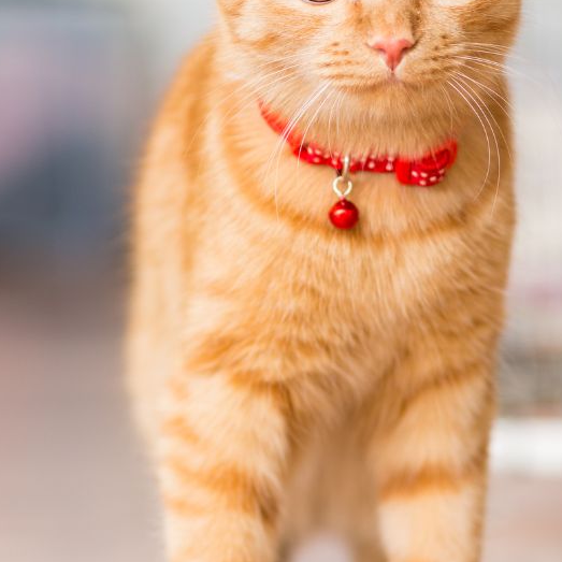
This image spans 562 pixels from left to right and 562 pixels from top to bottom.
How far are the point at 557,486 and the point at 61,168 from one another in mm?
3145

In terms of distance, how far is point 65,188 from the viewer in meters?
5.15

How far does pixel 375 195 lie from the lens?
1.25m

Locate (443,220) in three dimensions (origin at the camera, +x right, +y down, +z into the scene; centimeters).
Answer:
(11, -4, 126)

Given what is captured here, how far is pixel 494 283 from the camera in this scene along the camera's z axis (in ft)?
4.27

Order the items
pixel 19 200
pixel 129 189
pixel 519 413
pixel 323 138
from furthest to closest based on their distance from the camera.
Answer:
1. pixel 19 200
2. pixel 519 413
3. pixel 129 189
4. pixel 323 138

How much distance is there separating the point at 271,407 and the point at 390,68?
0.87ft

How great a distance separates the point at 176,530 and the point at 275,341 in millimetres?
150

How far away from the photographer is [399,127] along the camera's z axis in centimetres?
123

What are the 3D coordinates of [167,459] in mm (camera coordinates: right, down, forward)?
(-80, 126, 1278)

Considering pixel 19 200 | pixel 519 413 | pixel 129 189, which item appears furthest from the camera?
pixel 19 200

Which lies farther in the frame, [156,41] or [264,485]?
[156,41]

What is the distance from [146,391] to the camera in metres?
1.52

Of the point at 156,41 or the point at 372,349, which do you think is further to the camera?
the point at 156,41

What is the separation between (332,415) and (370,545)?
0.22 m

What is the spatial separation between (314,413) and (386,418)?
0.06 meters

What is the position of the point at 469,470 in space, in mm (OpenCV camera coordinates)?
(137, 138, 1317)

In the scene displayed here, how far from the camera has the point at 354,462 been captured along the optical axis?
4.50 ft

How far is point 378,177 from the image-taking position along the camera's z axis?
1.25 metres

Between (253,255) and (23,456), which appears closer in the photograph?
(253,255)

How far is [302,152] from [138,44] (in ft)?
14.2

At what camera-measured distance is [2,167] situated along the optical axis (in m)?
5.07

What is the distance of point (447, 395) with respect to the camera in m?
1.31
